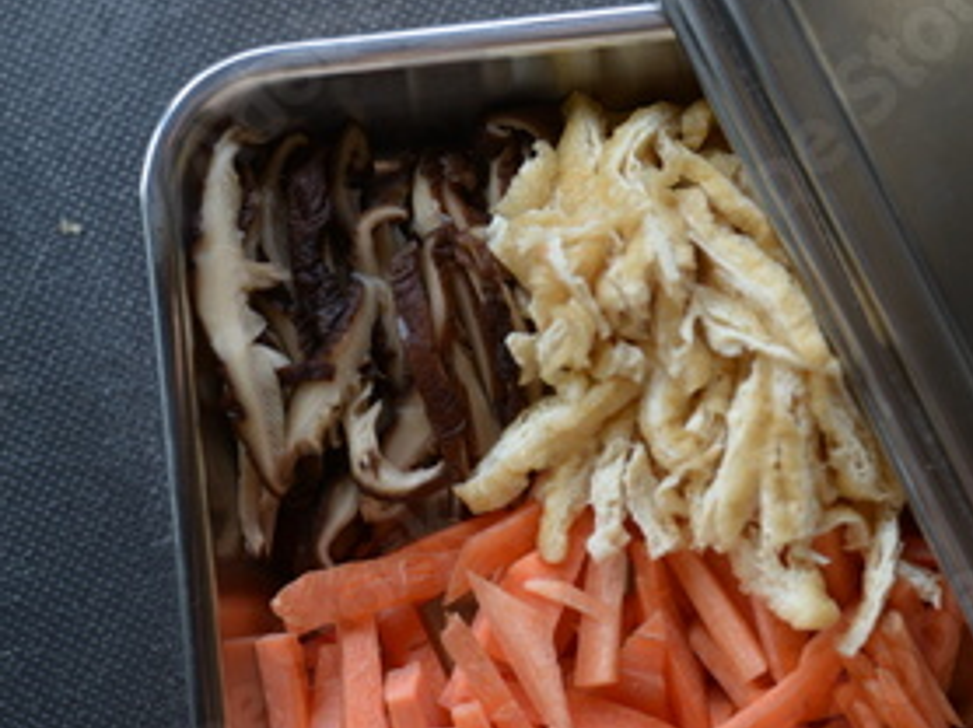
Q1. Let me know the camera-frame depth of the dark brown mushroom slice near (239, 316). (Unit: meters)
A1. about 0.489 meters

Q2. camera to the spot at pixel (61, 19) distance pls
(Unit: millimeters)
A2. about 548 millimeters

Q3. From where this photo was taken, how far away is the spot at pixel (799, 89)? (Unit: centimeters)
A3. about 44.9 centimeters

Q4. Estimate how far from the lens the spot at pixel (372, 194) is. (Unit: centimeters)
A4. about 51.3 centimeters

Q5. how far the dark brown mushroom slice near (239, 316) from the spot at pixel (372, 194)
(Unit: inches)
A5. about 1.7 inches

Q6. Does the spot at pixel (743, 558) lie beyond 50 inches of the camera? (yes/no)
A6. no

